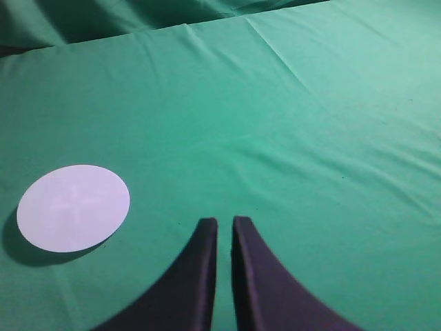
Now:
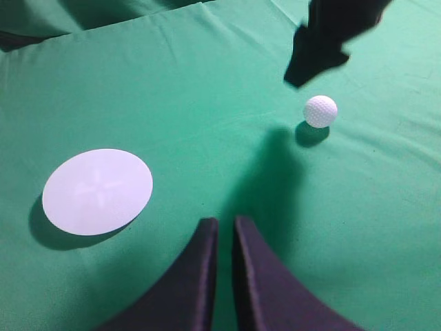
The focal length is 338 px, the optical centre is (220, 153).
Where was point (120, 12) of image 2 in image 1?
[105, 28]
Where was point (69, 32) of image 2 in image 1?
[52, 45]
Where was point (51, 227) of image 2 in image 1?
[25, 243]
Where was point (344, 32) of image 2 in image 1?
moved
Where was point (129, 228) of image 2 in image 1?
[104, 246]
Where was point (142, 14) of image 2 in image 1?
[127, 31]
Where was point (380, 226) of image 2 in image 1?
[346, 250]
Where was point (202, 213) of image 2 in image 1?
[178, 232]
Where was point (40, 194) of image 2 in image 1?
[14, 209]
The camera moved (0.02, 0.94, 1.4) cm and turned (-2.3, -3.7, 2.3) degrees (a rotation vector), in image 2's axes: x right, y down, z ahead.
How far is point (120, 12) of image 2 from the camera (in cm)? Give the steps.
Match in image 1: (105, 28)
Lens distortion: small
Without the rotation = (105, 28) rotated by (2.3, 3.7, -2.3) degrees = (122, 19)
Disparity in y = 19 − 12 = 7 px, too small to triangulate
Depth ≈ 67.9 cm
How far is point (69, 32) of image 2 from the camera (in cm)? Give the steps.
Match in image 1: (52, 45)
Lens distortion: small
Without the rotation = (52, 45) rotated by (2.3, 3.7, -2.3) degrees = (72, 40)
Disparity in y = 40 − 32 = 8 px, too small to triangulate
Depth ≈ 66.1 cm
